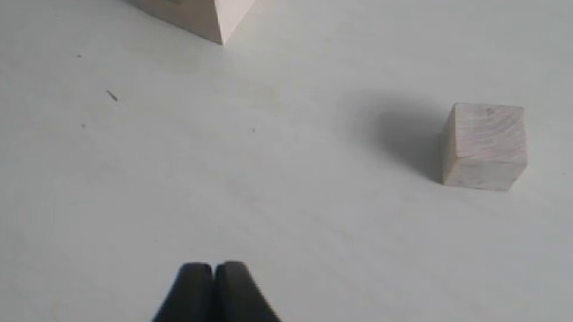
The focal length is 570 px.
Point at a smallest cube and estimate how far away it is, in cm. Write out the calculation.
Pixel: (483, 145)
Edge pixels: (484, 104), (484, 188)
Size in the image = 188 - 104 = 84 px
Actual size ≈ 5.3 cm
Depth = focal length · actual size / size in the image = 570 · 5.3 / 84 = 36.0 cm
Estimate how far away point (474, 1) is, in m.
0.432
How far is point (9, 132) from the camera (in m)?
0.444
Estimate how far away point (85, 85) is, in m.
0.454
